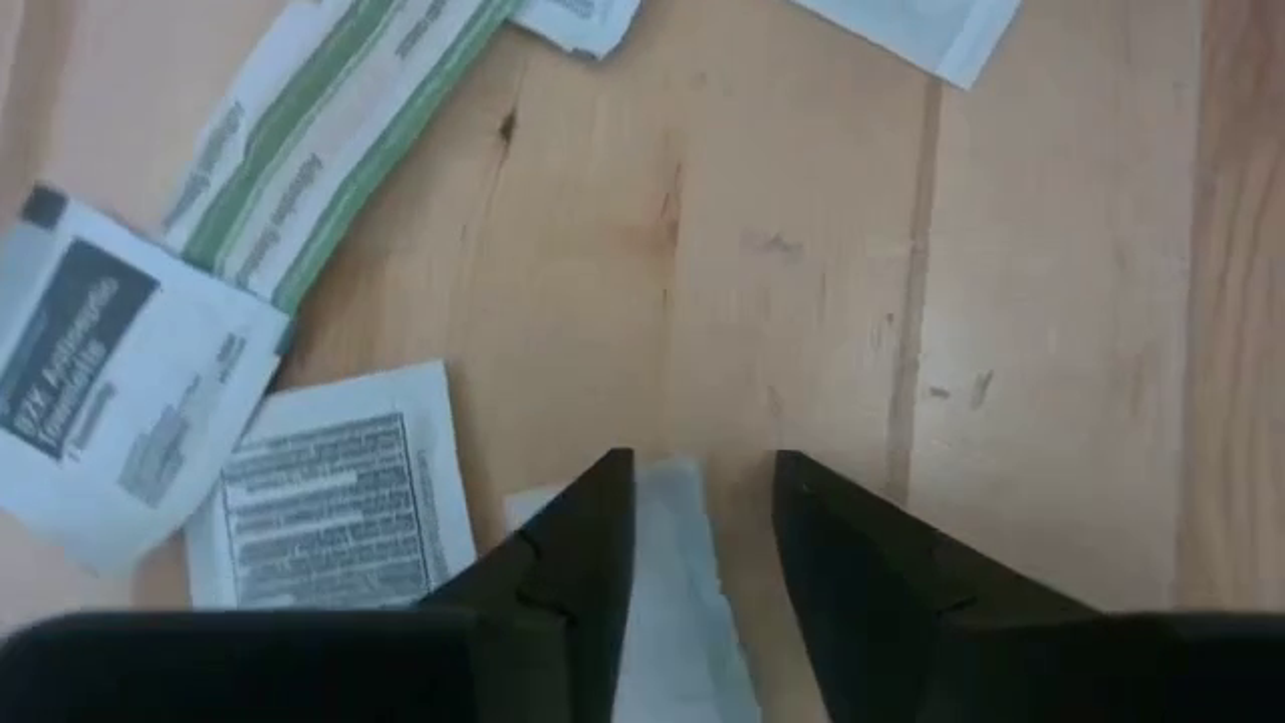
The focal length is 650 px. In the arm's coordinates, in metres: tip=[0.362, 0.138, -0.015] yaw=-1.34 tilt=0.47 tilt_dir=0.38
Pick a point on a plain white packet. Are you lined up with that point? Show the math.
Plain white packet: at (677, 583)
Going straight down, the gripper lands at: (713, 470)
Gap right in the picture ≈ -0.006 m
Gap up in the picture ≈ -0.019 m
Picture right, in the arm's axes = (cos(yaw), sin(yaw)) = (cos(-1.34), sin(-1.34)) = (0.229, -0.973)
Picture up, in the arm's axes = (-sin(yaw), cos(yaw)) = (0.973, 0.229)
Move = gap right × picture right + gap up × picture up = -0.006 × (0.229, -0.973) + (-0.019) × (0.973, 0.229) = (-0.020, 0.001) m
Goal = tip + move = (0.362, 0.138) + (-0.020, 0.001) = (0.342, 0.139) m
Length of the move = √((-0.020)² + 0.001²) = 0.02002 m
Lined up (within 0.02 m)? 0.02002 ≥ 0.02, so no
